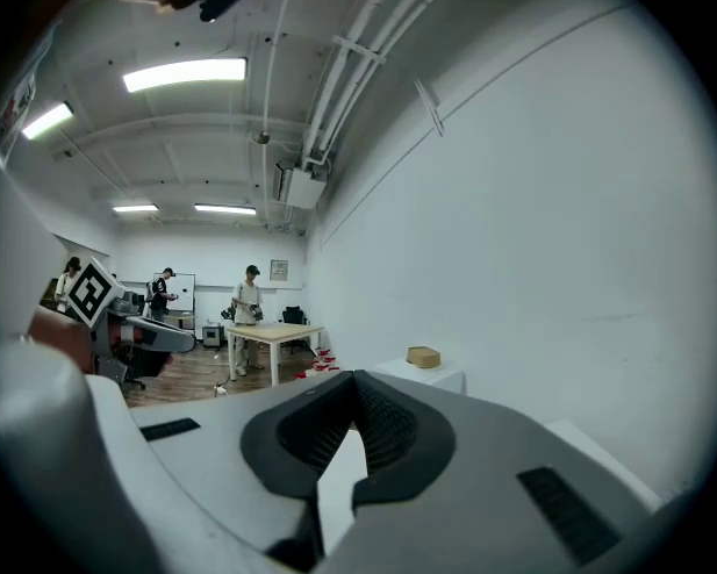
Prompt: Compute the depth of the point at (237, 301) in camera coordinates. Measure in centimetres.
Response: 242.5 centimetres.

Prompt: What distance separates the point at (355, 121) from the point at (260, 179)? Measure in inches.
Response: Looks like 84.6 inches.

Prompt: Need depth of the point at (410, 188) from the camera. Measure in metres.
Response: 1.024 metres or so.

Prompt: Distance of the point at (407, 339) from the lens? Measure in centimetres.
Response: Approximately 103.3 centimetres.

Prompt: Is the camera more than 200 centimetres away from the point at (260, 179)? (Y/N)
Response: Y.

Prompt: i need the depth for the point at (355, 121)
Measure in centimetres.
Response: About 163.1 centimetres.

